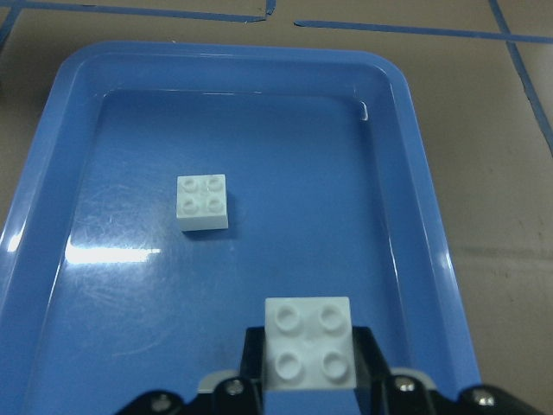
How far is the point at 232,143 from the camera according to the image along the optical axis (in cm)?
31.2

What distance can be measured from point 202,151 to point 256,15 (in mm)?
176

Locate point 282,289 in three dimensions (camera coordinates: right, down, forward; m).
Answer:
(0.003, 0.052, 0.256)

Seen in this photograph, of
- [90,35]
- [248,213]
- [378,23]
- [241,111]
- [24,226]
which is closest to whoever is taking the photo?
[24,226]

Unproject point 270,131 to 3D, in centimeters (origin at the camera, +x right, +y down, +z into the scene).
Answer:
(-0.7, -6.0, 32.0)

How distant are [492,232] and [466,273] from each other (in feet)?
0.142

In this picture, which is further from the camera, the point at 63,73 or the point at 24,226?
the point at 63,73

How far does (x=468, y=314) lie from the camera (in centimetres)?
25.9

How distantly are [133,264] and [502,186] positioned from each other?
0.913ft

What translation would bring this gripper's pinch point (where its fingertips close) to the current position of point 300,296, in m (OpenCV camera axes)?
(0.002, -0.002, 0.095)

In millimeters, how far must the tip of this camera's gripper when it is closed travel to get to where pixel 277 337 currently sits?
21

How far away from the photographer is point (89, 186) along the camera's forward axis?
284mm

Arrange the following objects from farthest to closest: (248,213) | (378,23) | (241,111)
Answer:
(378,23) > (241,111) > (248,213)

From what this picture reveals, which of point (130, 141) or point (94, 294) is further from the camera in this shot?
point (130, 141)

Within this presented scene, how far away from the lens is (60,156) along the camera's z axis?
27.1 centimetres

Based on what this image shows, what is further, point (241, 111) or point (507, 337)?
point (241, 111)

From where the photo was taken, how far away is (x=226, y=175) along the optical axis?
0.296 meters

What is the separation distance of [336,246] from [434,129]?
0.475 ft

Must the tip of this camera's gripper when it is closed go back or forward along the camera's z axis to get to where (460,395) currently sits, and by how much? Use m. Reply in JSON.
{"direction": "back", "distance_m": 0.049}

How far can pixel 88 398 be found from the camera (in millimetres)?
218

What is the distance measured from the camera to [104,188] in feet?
0.930

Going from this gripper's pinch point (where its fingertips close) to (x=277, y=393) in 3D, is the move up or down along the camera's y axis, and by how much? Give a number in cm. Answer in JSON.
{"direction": "down", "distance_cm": 4.8}

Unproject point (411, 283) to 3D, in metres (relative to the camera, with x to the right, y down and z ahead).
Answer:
(0.084, 0.047, 0.252)

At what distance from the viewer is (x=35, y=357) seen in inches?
8.87

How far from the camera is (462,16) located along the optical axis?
419 millimetres

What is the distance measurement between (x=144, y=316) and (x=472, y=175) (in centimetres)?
26.0

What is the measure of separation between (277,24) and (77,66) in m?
0.189
